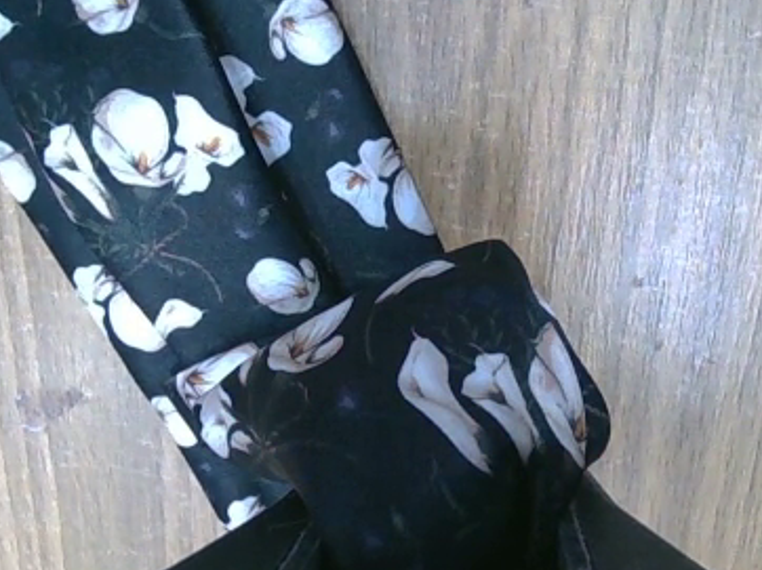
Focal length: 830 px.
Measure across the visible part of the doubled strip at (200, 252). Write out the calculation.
Real span ≈ 6.6 cm
Opposite edges: (94, 316), (392, 138)
Span in pixels = √((392 - 94)² + (316 - 138)²) = 347 px
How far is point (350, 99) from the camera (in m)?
0.143
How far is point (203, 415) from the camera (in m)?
0.155
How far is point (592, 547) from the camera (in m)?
0.092
